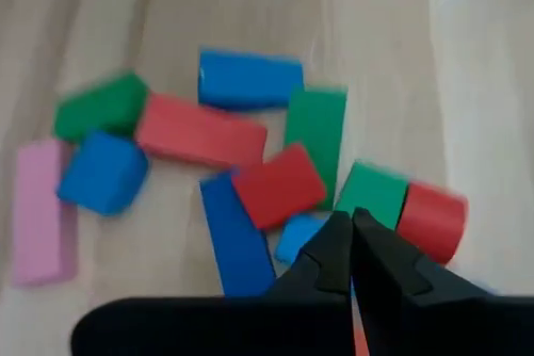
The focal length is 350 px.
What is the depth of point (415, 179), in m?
0.193
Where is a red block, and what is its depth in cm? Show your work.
Position in the image: (279, 187)
Edge pixels: (244, 205), (314, 169)
Span in the image = sqrt((314 - 244)^2 + (205 - 169)^2) = 79 px
Actual span: about 3.8 cm
Depth = focal length * actual span / span in the image = 350 * 3.8 / 79 = 16.8 cm
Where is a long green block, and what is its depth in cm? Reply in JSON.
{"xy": [314, 117], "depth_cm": 18.4}
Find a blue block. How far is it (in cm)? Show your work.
Position in the image: (104, 176)
Edge pixels: (89, 209), (122, 139)
Span in the image = sqrt((122 - 89)^2 + (209 - 139)^2) = 77 px
Actual span: about 3.9 cm
Depth = focal length * actual span / span in the image = 350 * 3.9 / 77 = 17.7 cm
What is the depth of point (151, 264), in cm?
18.1
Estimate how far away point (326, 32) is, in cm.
22.3
